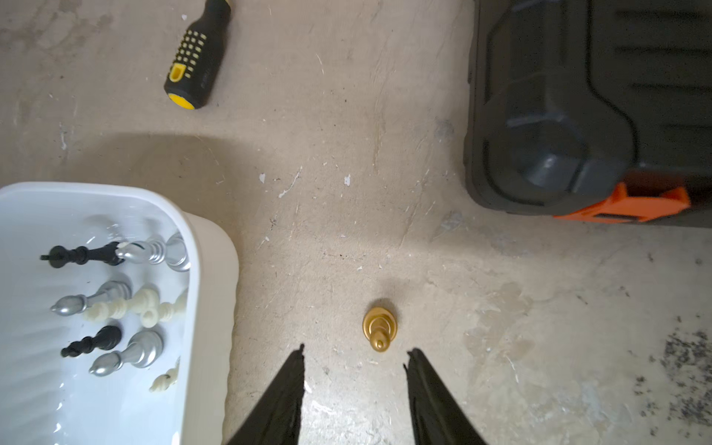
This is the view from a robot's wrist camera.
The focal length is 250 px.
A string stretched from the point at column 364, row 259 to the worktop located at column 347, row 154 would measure 3.2 inches.
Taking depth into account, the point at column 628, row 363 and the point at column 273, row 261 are 10.4 inches apart.
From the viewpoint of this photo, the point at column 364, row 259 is 7.7 inches away.
